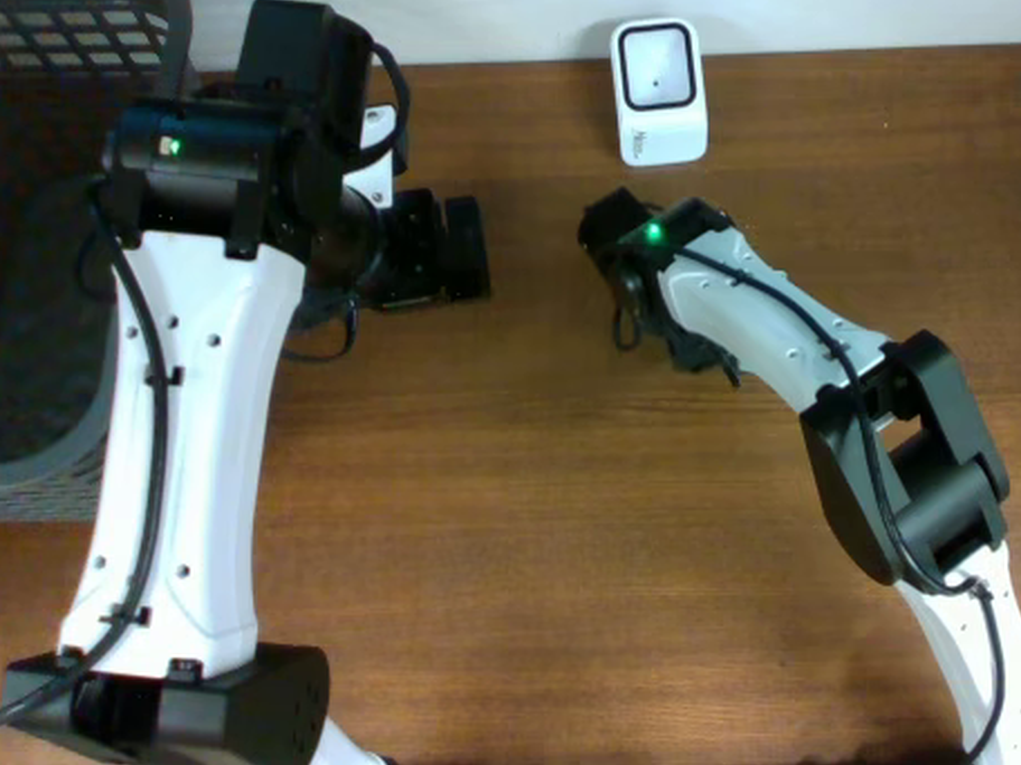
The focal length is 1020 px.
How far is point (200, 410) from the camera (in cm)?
41.1
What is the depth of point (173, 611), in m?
0.403
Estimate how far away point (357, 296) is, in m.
0.583
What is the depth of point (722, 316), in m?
0.645
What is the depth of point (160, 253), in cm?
41.6
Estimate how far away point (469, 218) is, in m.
0.624
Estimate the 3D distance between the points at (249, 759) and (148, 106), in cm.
27.5
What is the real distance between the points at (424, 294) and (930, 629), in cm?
36.8
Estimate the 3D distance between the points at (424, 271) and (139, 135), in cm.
19.4
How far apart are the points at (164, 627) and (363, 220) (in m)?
0.232
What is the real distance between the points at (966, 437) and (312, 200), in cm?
36.3
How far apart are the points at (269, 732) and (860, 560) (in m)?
0.335
